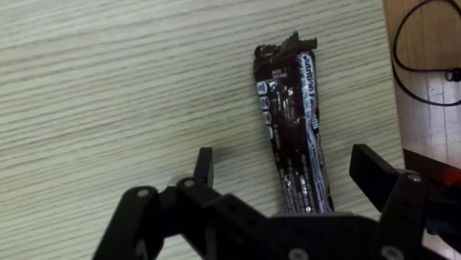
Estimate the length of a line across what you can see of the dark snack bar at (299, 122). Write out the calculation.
Real size ≈ 3.0 cm
Edge pixels: (265, 126), (319, 121)
Size in the image = √((319 − 265)² + (126 − 121)²) = 54 px
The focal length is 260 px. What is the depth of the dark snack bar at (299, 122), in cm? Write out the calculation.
Depth = focal length × real size / size in the image = 260 × 3.0 / 54 = 14.4 cm
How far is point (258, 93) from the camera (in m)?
0.151
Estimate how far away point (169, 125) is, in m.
0.162
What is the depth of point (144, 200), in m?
0.104
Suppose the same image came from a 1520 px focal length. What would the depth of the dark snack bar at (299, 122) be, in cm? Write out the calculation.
Depth = focal length × real size / size in the image = 1520 × 3.0 / 54 = 84.4 cm
